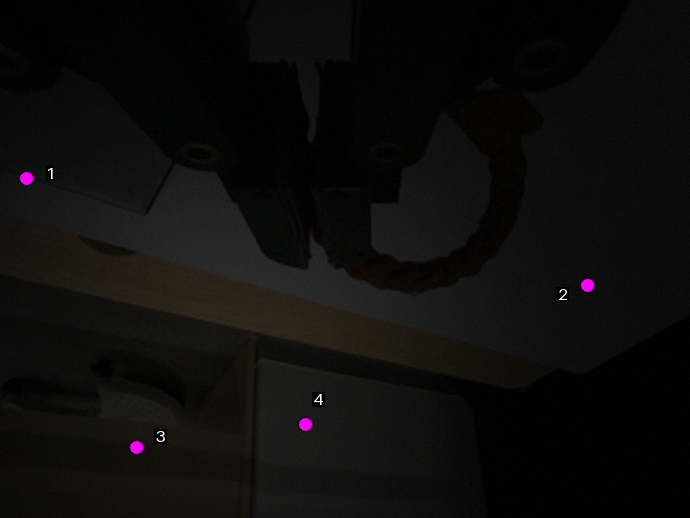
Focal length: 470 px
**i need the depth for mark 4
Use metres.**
Approximately 1.47 m.

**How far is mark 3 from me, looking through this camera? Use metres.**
Approximately 1.23 m.

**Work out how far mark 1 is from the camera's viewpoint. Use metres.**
Approximately 0.29 m.

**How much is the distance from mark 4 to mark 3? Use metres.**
Approximately 0.48 m.

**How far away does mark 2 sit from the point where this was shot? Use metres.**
Approximately 0.43 m.

